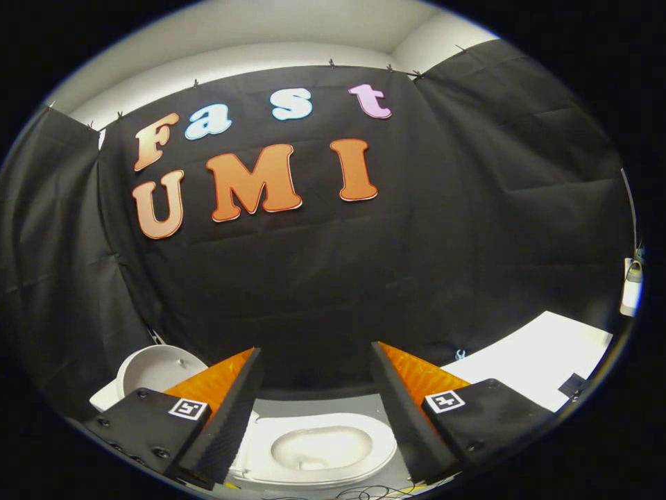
sensor-to-spot at x=301, y=248 distance: 95 centimeters.
the spot at x=401, y=249 distance from lens: 99 centimeters.
the spot at x=401, y=249 → the spot at x=470, y=279 length: 43 centimeters.
